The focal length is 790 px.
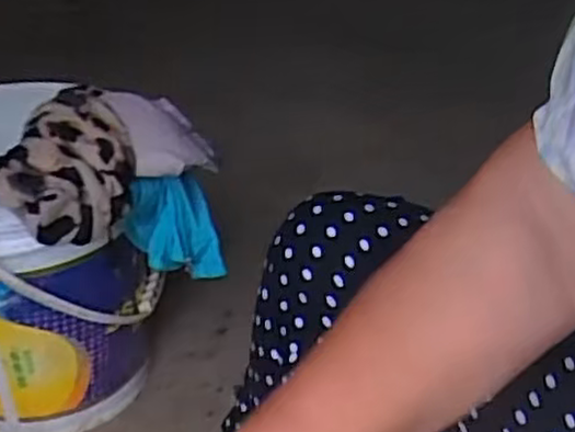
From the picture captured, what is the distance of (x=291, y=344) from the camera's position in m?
0.561

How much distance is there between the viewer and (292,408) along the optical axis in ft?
1.138

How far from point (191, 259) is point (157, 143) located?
0.146 meters

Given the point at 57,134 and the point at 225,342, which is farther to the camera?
the point at 225,342

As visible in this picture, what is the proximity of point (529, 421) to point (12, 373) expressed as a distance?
25.23 inches

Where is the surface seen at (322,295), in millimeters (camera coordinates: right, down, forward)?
(24, 54, 540)

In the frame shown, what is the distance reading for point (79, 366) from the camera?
37.19 inches

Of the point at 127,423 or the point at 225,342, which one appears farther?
the point at 225,342

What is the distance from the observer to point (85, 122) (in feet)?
2.565

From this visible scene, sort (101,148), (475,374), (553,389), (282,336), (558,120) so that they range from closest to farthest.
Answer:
(558,120), (475,374), (553,389), (282,336), (101,148)

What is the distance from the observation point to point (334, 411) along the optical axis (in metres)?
0.343

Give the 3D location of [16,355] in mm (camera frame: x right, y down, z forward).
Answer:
(-304, 157, 909)

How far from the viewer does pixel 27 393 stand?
0.939 metres

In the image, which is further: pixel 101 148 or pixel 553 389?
pixel 101 148

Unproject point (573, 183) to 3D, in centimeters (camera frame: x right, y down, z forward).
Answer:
(12.1, -1.4, 33.1)

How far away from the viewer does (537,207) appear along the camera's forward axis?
14.31 inches

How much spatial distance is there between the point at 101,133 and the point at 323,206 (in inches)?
12.04

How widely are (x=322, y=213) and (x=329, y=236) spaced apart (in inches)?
0.88

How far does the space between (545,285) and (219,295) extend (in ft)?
2.763

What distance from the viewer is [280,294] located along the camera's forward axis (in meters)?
0.572

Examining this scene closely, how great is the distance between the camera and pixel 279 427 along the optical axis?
0.344m

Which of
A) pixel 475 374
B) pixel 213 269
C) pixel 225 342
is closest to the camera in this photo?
pixel 475 374

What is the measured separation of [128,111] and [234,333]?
0.448 metres
